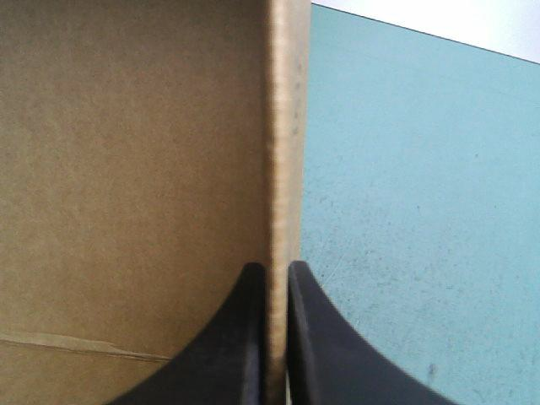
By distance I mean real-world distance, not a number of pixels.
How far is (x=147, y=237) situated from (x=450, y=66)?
42.0cm

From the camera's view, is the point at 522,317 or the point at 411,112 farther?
the point at 411,112

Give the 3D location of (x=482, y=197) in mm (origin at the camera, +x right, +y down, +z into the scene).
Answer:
(212, 14, 418)

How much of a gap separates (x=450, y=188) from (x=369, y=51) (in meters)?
0.182

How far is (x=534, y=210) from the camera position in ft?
1.357

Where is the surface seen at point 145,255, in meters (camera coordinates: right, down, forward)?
(-0.056, 0.033, 0.189)

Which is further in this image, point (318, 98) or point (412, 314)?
point (318, 98)

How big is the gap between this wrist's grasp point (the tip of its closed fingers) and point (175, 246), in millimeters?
78

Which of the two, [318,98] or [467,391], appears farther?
[318,98]

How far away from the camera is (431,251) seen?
0.397 m

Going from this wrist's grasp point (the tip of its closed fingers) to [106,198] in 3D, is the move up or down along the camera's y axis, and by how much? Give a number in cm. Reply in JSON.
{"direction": "up", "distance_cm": 2.5}

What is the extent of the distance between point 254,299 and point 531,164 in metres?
0.436

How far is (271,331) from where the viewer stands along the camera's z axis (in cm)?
9.5

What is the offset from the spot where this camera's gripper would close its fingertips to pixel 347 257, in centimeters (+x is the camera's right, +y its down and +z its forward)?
(7.2, 3.8, 27.0)

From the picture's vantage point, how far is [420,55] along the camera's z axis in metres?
0.482

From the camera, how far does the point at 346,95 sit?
460mm

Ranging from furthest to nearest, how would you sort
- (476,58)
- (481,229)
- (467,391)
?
(476,58)
(481,229)
(467,391)

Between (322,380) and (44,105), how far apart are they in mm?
166

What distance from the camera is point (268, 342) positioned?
95 millimetres

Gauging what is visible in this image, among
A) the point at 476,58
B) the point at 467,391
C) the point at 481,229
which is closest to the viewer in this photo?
the point at 467,391

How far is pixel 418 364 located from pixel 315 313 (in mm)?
322

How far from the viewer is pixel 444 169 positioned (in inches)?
16.87

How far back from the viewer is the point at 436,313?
0.376m

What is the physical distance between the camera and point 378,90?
1.520 feet

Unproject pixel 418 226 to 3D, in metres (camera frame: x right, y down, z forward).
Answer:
(0.144, 0.042, 0.406)

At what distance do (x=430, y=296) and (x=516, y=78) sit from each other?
27.2 centimetres

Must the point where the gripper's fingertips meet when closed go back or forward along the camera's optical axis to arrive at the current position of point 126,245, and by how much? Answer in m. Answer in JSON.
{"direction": "forward", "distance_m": 0.067}
